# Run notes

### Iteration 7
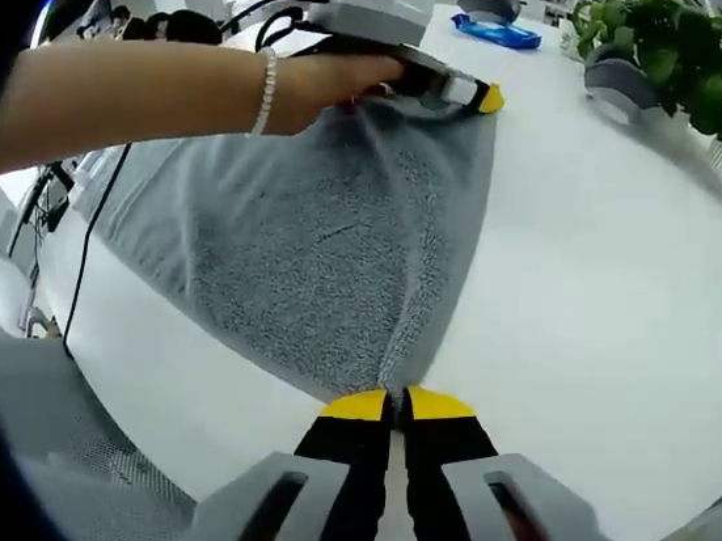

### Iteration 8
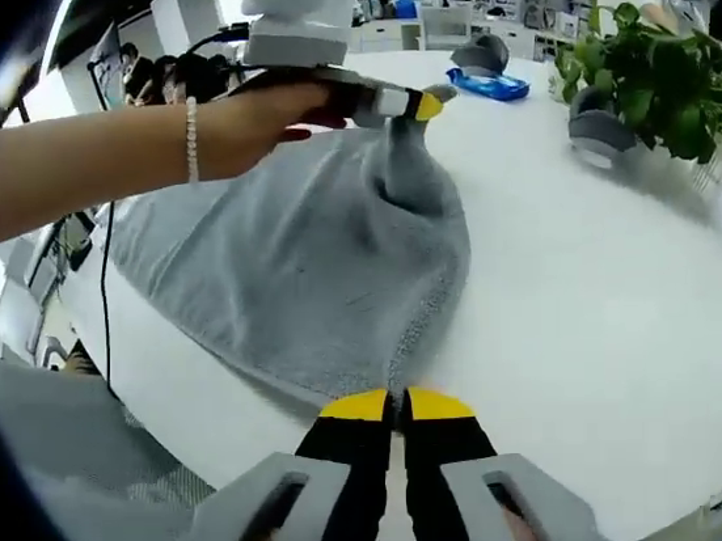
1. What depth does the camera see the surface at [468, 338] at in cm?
Maybe 18.8 centimetres.
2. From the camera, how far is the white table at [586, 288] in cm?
The camera is 18.4 centimetres from the white table at [586, 288].
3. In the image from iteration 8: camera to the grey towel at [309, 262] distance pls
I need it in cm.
24.6 centimetres.
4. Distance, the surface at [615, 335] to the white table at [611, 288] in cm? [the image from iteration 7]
About 3.2 centimetres.
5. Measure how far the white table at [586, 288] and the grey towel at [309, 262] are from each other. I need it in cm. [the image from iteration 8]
It's about 25.0 centimetres.
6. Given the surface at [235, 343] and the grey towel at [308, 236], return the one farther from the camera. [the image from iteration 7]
That would be the grey towel at [308, 236].
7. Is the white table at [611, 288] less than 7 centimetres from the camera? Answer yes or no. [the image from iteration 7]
no
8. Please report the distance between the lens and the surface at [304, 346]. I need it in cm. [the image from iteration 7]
Around 13.9 centimetres.
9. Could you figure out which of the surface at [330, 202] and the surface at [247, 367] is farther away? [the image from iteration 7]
The surface at [330, 202] is the farther one.
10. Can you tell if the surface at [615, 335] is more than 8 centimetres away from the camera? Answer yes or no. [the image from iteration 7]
yes
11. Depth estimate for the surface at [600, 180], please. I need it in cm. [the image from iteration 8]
The surface at [600, 180] sits about 25.2 centimetres away.
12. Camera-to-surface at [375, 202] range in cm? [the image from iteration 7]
17.3 centimetres, roughly.
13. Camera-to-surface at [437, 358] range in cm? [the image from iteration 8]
About 18.5 centimetres.
